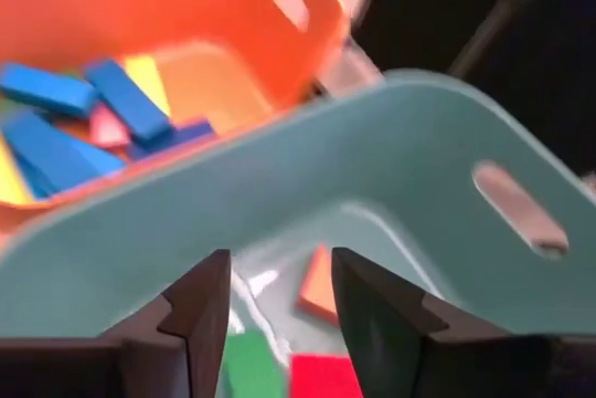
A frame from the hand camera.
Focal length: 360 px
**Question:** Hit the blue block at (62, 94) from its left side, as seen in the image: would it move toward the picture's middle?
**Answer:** Yes

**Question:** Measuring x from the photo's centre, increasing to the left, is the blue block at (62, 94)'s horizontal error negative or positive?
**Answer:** Positive

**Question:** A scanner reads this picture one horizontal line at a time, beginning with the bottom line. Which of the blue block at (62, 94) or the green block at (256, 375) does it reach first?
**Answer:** The green block

